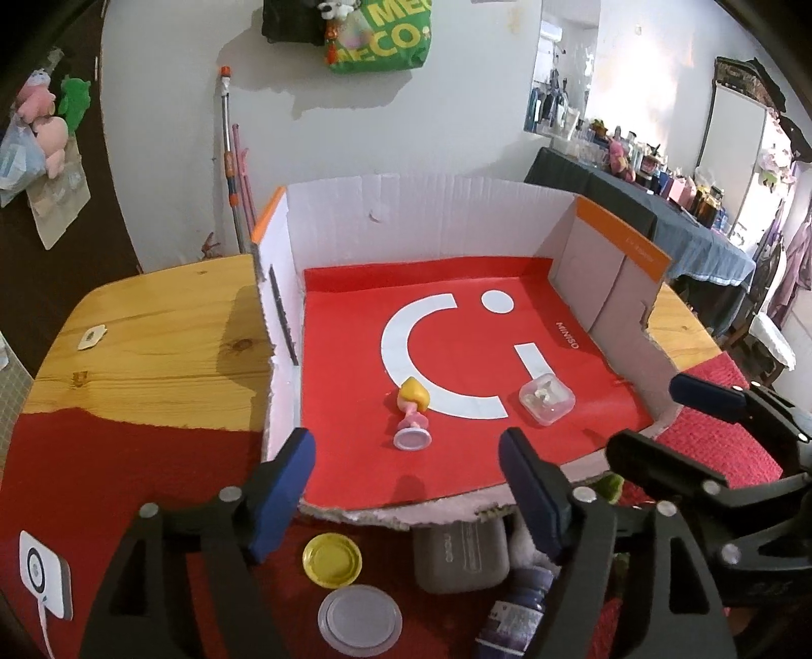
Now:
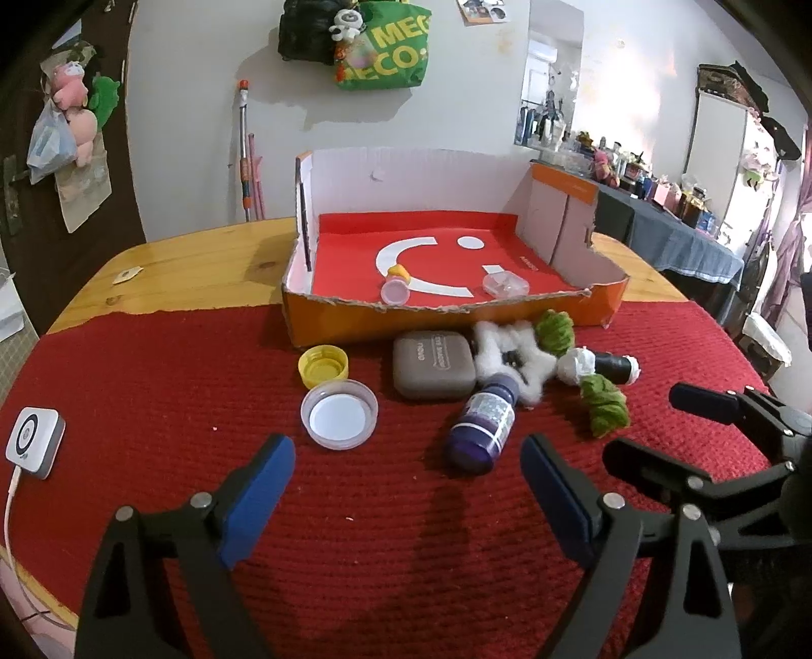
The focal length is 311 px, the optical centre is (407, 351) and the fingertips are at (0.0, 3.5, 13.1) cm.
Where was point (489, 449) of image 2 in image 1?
out of view
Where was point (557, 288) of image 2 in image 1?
[604, 391]
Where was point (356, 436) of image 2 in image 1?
[381, 644]
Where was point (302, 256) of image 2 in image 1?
[284, 362]
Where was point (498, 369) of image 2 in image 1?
[533, 559]
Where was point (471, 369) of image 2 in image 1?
[505, 564]
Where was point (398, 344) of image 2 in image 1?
[420, 540]
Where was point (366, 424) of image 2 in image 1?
[389, 630]
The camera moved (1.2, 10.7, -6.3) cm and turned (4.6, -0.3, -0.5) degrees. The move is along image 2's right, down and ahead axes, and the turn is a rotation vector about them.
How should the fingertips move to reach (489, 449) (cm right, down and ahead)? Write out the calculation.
In image 1: out of view, so can't triangulate
Estimated depth: about 13.3 cm
Right of the camera: about 3.8 cm
Down from the camera: about 4.5 cm
Offset = (right, down, depth) - fingertips = (3.8, 4.5, 13.3) - (0.0, 3.5, 13.1) = (3.8, 1.0, 0.2) cm
Would the fingertips close on that exact spot? maybe
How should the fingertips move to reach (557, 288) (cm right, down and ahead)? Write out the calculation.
In image 1: (604, 391)
Lens distortion: too large to triangulate
Estimated depth: about 28.2 cm
Right of the camera: about 15.1 cm
Down from the camera: about -6.3 cm
Offset = (right, down, depth) - fingertips = (15.1, -6.3, 28.2) - (0.0, 3.5, 13.1) = (15.1, -9.8, 15.1) cm
Would the fingertips close on that exact spot? no
